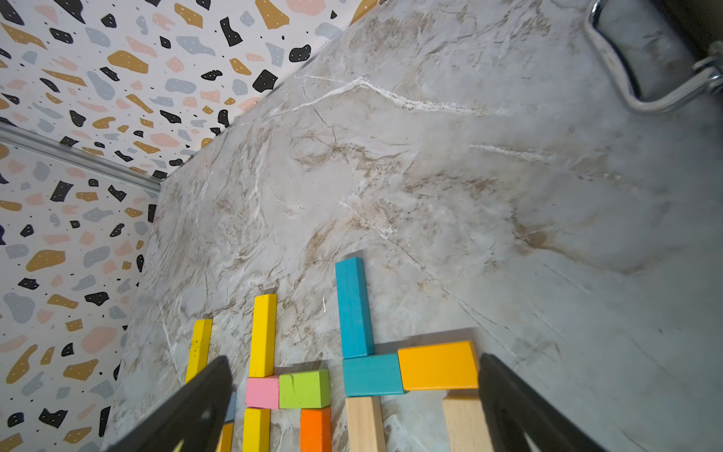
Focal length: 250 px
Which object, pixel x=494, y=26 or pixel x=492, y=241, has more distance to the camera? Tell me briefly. Looks like pixel x=494, y=26.
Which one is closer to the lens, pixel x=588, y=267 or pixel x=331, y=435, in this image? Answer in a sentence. I'd say pixel x=588, y=267.
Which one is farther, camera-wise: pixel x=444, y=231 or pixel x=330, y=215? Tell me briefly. Pixel x=330, y=215.
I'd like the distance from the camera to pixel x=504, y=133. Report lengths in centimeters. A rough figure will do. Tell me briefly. Depth: 23 cm.
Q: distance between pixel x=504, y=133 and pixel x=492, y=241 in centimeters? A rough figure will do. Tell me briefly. Looks like 9 cm.
